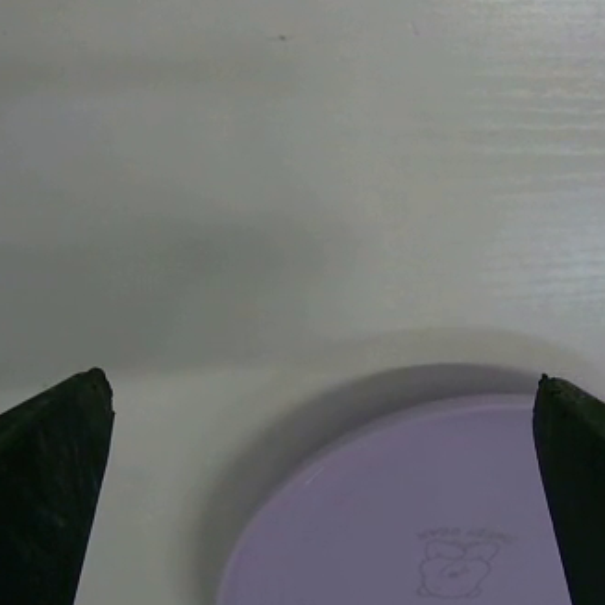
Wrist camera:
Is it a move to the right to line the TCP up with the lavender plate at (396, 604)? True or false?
true

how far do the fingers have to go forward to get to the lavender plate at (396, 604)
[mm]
18

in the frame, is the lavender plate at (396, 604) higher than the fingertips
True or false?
false

